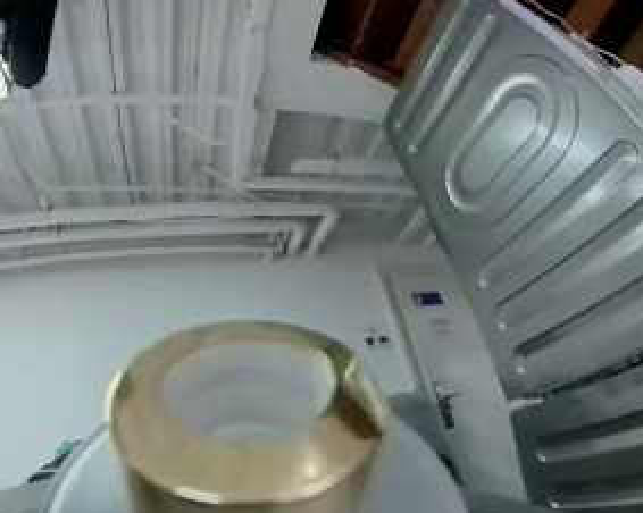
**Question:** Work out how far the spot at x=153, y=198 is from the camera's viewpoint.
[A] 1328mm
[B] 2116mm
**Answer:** [B] 2116mm

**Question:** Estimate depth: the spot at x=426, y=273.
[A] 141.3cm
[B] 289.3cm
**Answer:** [B] 289.3cm

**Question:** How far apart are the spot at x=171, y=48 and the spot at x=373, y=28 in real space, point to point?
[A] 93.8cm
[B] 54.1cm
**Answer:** [A] 93.8cm

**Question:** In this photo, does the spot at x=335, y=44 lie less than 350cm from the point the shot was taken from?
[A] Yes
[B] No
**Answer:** [A] Yes

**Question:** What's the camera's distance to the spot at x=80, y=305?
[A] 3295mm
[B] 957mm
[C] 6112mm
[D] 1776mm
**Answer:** [D] 1776mm

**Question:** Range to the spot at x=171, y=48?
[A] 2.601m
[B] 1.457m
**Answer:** [B] 1.457m

